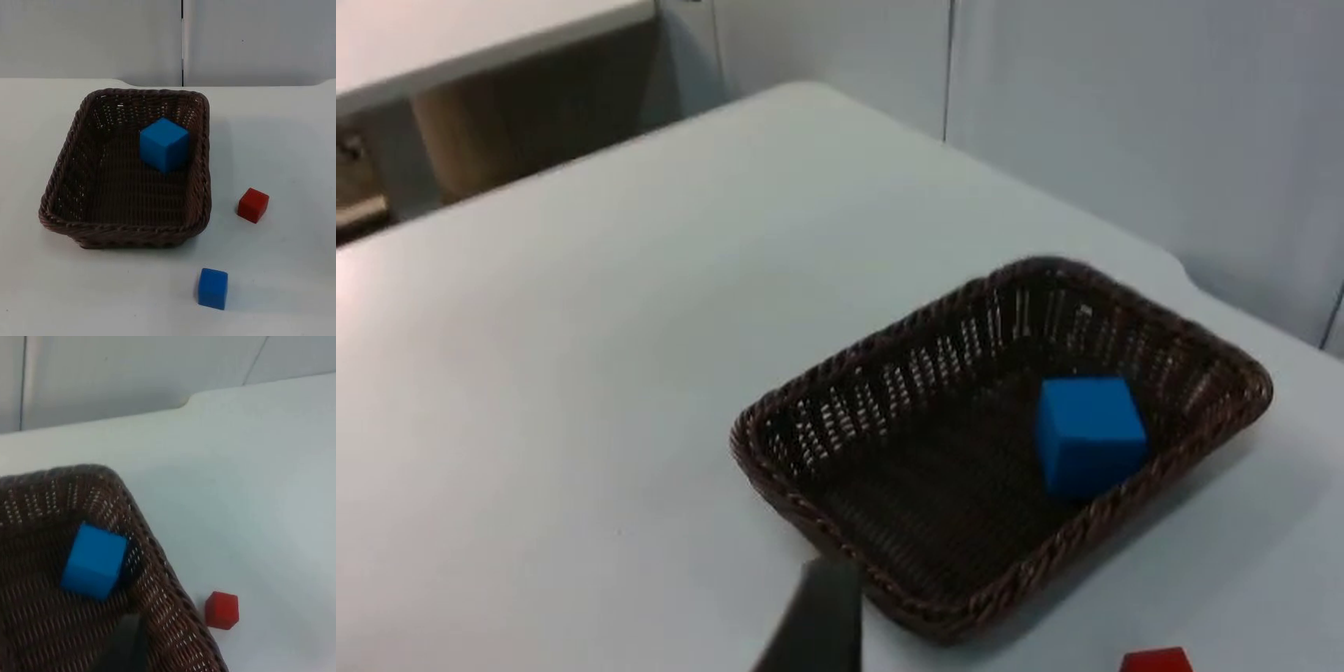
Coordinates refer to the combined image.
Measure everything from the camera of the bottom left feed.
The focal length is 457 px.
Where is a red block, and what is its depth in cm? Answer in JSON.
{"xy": [221, 609], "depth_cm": 49.3}
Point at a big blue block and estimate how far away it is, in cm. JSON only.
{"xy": [94, 561], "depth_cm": 43.9}
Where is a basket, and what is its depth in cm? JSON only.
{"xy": [7, 630], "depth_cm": 43.5}
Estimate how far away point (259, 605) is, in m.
0.547
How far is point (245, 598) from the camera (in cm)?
54.7
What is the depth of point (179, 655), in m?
0.444
